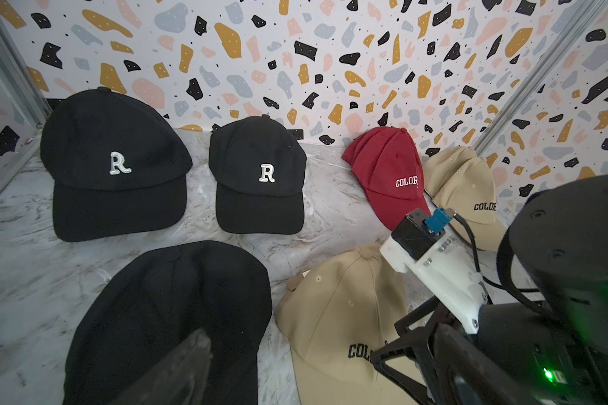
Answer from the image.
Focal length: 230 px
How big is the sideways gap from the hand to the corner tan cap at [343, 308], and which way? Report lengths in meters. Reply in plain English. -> To line the gripper up with the corner tan cap at [343, 308], it needs to move 0.027 meters to the right.
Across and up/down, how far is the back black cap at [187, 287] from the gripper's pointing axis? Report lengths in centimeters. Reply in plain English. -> To line the gripper up with the back black cap at [187, 287] in its own frame, it should move 13.6 centimeters to the left and 8.3 centimeters down.
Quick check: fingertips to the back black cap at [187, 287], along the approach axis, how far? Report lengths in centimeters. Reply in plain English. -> Along where the gripper points, the separation between its tips and the back black cap at [187, 287] is 11.2 centimeters.
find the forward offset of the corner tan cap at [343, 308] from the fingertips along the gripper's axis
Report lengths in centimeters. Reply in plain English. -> In the gripper's forward direction, the gap from the tips to the corner tan cap at [343, 308] measures 12.4 centimeters.
